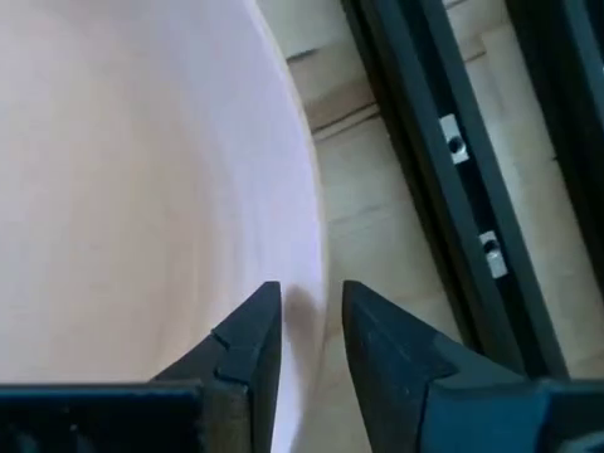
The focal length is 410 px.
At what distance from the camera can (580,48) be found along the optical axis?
12.8cm

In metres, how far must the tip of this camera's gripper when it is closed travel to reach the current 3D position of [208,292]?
0.04

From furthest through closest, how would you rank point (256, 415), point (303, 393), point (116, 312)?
1. point (116, 312)
2. point (303, 393)
3. point (256, 415)

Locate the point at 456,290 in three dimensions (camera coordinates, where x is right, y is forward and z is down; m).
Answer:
(0.050, 0.137, 0.021)

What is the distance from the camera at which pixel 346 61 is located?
5.19 inches

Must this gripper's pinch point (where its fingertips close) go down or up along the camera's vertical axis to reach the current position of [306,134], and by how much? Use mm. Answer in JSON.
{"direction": "up", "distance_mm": 42}

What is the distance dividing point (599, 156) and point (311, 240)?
0.10 m

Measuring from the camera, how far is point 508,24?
14.2cm

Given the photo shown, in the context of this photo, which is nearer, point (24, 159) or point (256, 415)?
point (256, 415)

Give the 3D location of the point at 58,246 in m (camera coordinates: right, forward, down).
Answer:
(-0.073, 0.118, 0.006)

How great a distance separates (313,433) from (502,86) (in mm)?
132

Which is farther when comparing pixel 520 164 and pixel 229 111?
pixel 520 164

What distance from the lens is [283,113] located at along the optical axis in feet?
0.34

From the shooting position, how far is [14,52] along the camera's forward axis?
0.376ft

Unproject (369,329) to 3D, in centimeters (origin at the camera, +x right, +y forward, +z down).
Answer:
(1.4, 8.5, 2.1)

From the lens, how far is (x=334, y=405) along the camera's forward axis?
13.4 centimetres

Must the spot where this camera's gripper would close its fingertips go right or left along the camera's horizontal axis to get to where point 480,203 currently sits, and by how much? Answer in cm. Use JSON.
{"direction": "right", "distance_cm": 5.0}

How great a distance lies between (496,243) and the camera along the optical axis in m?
0.13

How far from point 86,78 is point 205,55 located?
39 mm

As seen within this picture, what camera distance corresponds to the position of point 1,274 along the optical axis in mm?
116

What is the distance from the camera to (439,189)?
4.87 inches

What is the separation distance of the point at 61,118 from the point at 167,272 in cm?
5.6

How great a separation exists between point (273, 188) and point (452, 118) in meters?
0.06

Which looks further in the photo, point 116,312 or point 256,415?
point 116,312

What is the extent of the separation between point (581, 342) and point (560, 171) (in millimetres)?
60

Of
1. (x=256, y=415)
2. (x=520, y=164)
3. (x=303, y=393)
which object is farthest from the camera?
(x=520, y=164)

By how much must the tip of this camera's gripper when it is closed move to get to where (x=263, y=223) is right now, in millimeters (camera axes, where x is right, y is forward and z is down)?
(-15, 3, -20)
